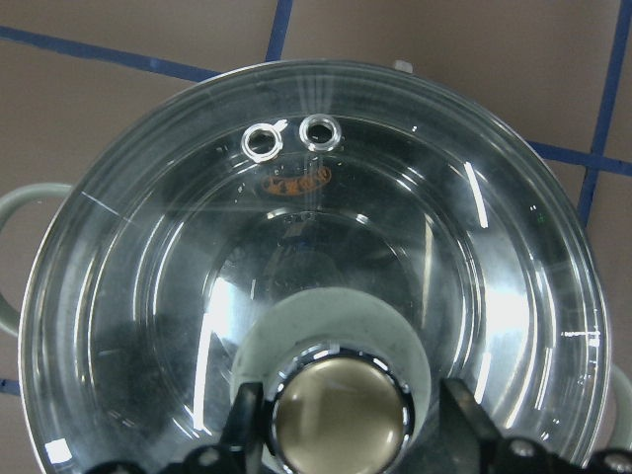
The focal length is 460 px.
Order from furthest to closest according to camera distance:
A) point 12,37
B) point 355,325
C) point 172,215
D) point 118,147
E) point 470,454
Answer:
point 12,37 → point 172,215 → point 118,147 → point 355,325 → point 470,454

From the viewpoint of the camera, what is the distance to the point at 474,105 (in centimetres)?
17.9

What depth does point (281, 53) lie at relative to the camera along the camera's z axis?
1.043 feet

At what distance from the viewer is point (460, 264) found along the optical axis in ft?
0.697

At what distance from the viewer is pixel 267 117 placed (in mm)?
186

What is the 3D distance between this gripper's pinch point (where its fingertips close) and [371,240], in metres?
0.078

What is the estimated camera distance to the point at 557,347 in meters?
0.196

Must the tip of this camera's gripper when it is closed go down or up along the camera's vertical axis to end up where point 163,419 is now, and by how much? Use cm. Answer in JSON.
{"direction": "down", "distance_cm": 2.3}

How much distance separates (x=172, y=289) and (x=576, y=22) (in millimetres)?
330

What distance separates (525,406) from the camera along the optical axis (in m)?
0.203

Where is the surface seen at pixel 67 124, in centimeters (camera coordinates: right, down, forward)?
(-17.1, -7.7, 31.3)

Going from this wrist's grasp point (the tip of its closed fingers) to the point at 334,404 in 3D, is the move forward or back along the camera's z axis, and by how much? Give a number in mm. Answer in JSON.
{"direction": "back", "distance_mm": 32}

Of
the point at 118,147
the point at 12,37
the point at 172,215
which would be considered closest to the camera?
the point at 118,147

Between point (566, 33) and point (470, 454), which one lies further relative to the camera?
point (566, 33)

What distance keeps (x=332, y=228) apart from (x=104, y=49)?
0.721ft

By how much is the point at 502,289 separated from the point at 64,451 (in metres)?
0.194

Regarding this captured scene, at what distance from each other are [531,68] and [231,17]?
21.4 centimetres

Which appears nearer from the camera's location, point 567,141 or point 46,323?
point 46,323

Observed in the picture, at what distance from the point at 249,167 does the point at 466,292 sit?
116 mm

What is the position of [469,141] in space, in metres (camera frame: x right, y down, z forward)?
(0.061, -0.039, 0.186)

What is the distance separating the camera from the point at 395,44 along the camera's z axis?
321 millimetres

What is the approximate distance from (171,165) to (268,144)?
4.0 centimetres

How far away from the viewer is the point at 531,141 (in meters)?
0.329

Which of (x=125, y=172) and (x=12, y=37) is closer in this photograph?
(x=125, y=172)

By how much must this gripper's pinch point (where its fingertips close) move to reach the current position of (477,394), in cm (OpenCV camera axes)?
(6.1, 1.5, 5.1)

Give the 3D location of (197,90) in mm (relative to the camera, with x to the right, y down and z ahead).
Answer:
(-46, -56, 175)

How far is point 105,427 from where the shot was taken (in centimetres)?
18.8
